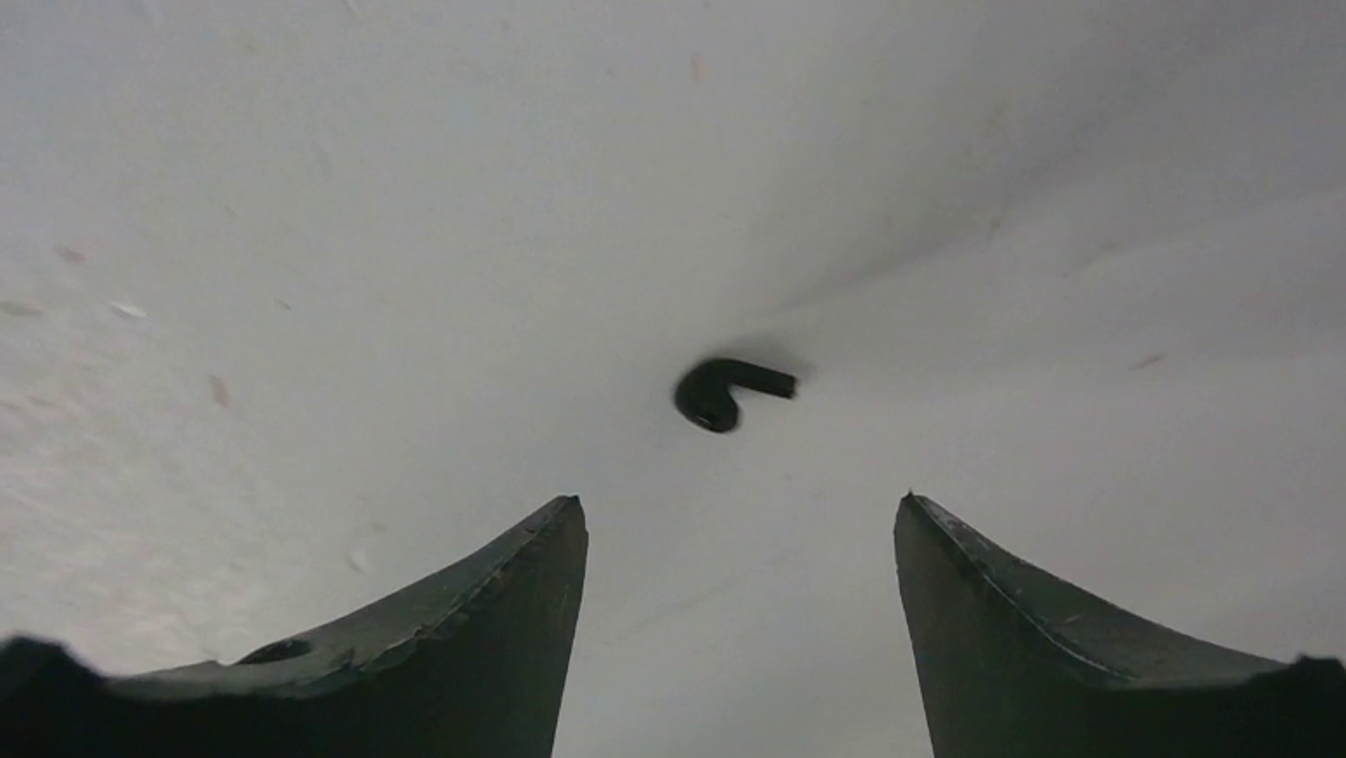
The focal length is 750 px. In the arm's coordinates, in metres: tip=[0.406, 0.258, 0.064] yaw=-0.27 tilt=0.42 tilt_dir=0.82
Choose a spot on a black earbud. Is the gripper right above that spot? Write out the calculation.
Black earbud: pixel (702, 390)
Going straight down, the gripper lands at: (709, 416)
Gap right in the picture: about -0.002 m
Gap up in the picture: about 0.006 m
Picture right, in the arm's axes = (cos(yaw), sin(yaw)) = (cos(-0.27), sin(-0.27)) = (0.964, -0.267)
Picture up, in the arm's axes = (-sin(yaw), cos(yaw)) = (0.267, 0.964)
Move = gap right * picture right + gap up * picture up = -0.002 * (0.964, -0.267) + 0.006 * (0.267, 0.964) = (0.000, 0.006) m
Goal = tip + move = (0.406, 0.258) + (0.000, 0.006) = (0.406, 0.264) m
Distance to move = sqrt(0.000^2 + 0.006^2) = 0.006 m
Lined up (within 0.02 m)? 0.006 < 0.02, so yes
